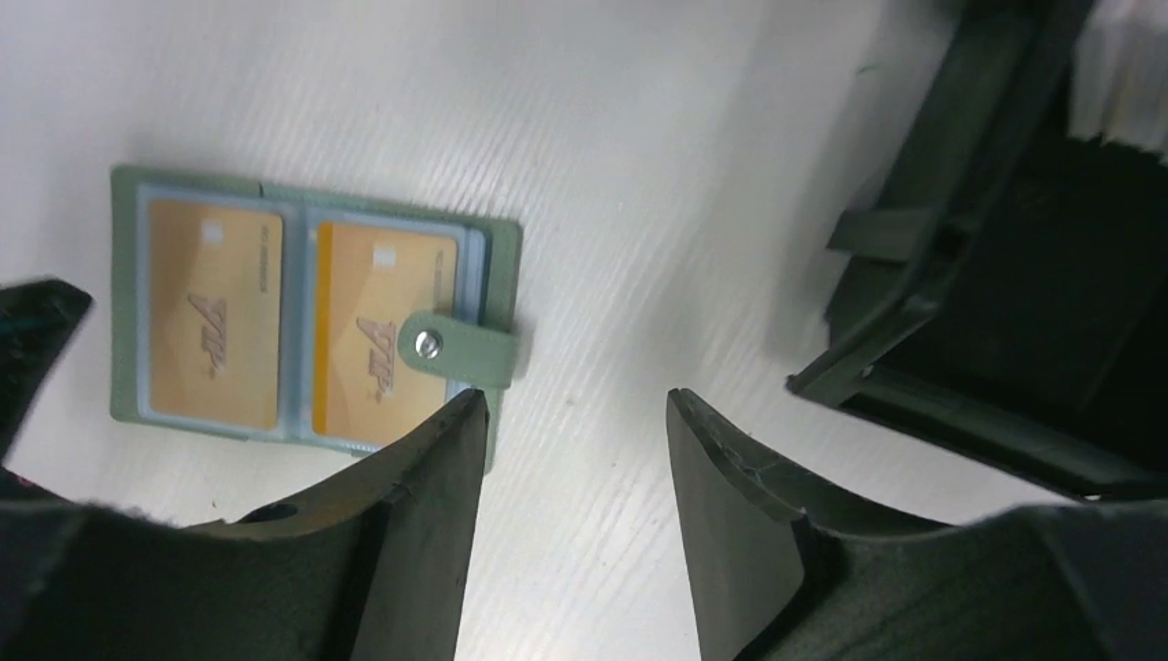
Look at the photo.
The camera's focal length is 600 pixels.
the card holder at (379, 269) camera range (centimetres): 22.2
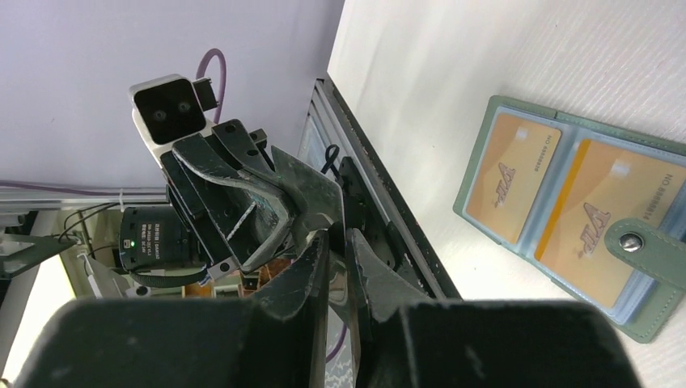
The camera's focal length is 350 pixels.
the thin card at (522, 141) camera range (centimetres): 24.6
